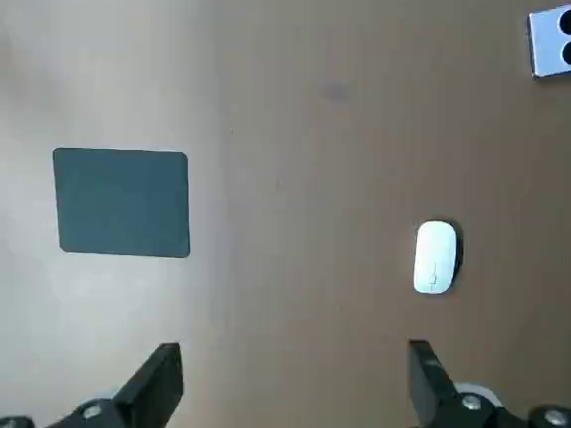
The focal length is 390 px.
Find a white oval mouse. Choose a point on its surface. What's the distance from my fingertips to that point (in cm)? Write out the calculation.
Where the fingertips would meet: at (298, 344), depth ≈ 15.6 cm
White oval mouse: at (435, 256), depth ≈ 57.0 cm
Ahead = object depth − fingertip depth = 57.0 − 15.6 = 41.4 cm
Right of the fingertips ≈ 18.1 cm
Down from the fingertips ≈ 1.6 cm
Distance = √(ahead² + right² + down²) = √(41.4² + 18.1² + 1.6²) = 45.2 cm
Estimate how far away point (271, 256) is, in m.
0.596
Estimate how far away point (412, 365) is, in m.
0.136
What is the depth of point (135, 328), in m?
0.625
